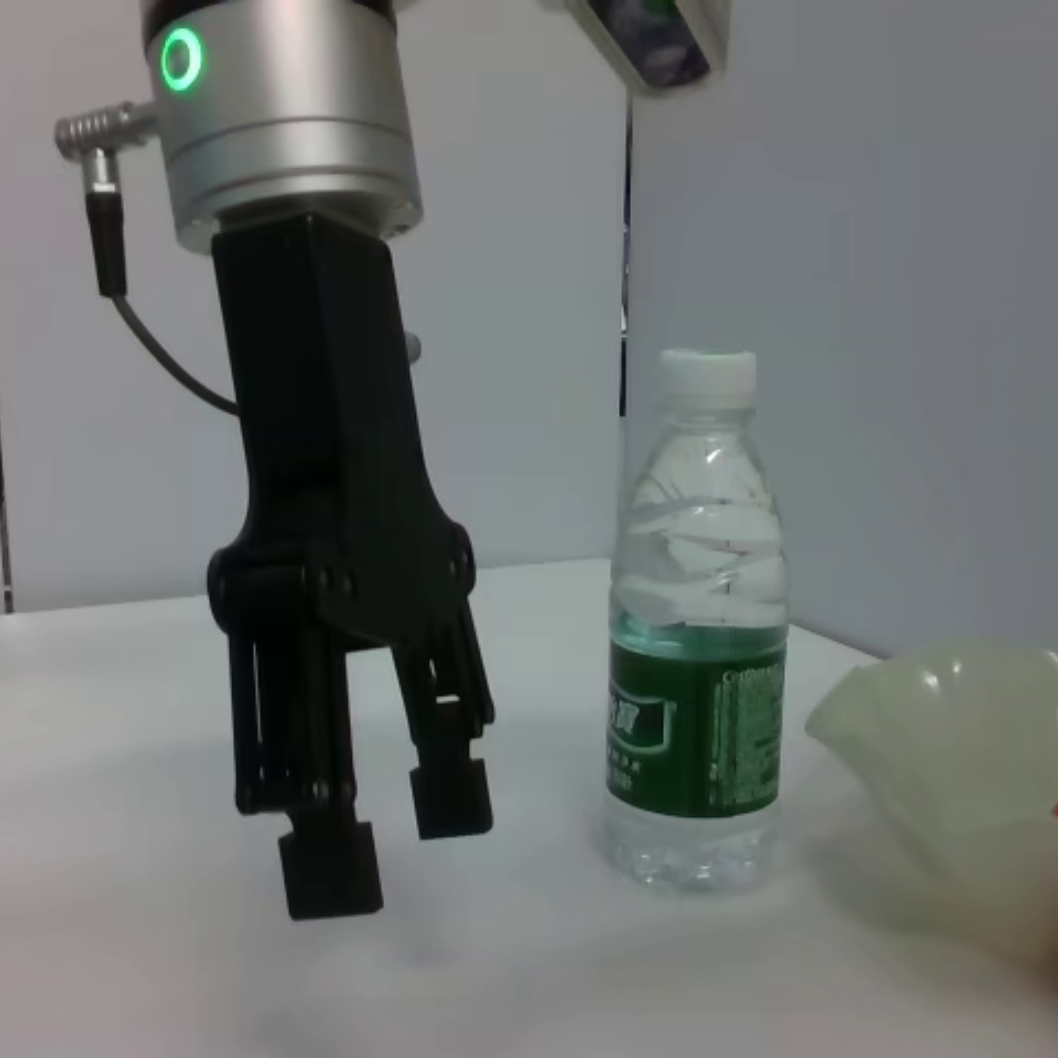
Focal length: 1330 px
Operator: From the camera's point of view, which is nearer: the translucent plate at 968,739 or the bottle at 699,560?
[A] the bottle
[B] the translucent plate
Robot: A
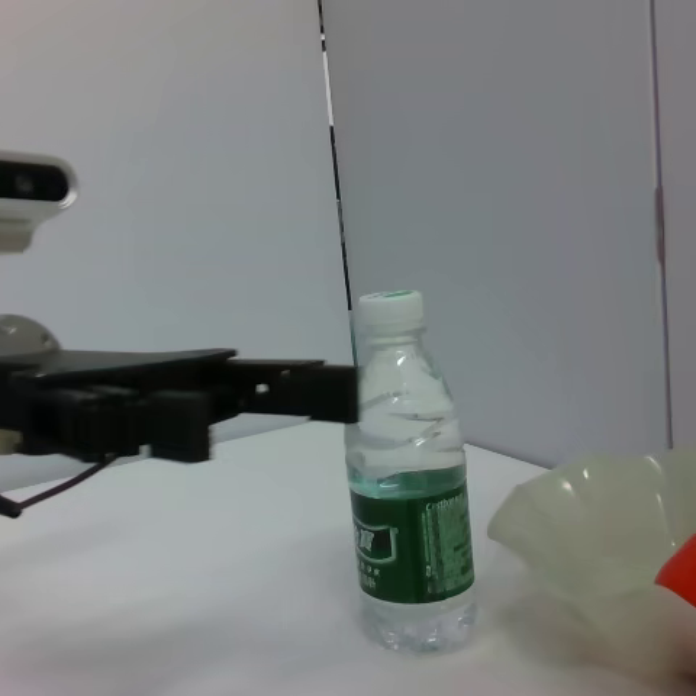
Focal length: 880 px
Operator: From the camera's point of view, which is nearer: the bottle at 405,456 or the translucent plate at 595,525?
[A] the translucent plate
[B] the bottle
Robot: B
